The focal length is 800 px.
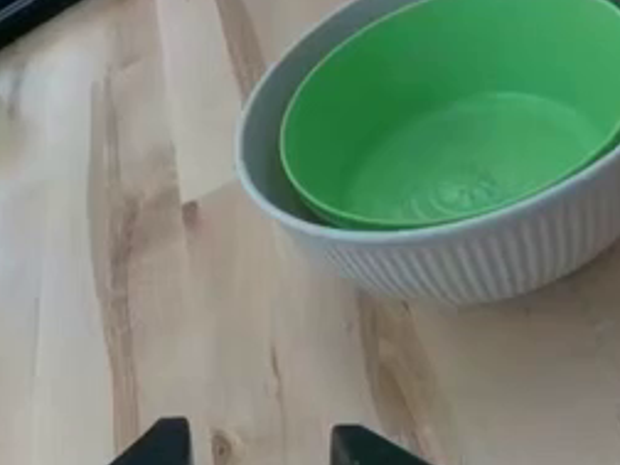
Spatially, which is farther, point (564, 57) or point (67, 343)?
point (67, 343)

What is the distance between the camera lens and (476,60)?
0.328 meters

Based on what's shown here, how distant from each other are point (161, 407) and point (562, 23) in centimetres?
21.0

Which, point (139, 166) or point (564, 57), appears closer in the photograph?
point (564, 57)

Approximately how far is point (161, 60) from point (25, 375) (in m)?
0.274

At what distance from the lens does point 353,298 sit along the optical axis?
0.336m

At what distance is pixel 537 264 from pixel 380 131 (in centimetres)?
12.0

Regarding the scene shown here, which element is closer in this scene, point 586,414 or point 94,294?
point 586,414

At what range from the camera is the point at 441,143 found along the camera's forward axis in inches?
13.38

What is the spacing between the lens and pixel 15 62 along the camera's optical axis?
27.24 inches

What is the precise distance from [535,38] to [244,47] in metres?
0.261

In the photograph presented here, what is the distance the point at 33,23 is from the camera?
72.1 cm

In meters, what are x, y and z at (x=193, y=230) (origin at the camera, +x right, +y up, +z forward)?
(-0.062, 0.001, 0.412)

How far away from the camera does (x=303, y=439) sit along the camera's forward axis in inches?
11.51

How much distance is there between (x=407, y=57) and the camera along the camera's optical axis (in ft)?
1.110

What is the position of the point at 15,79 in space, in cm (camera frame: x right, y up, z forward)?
(-25.0, 13.0, 66.3)

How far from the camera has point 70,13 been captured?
72.0 centimetres

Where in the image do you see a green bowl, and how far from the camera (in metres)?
(468, 99), 0.337 metres
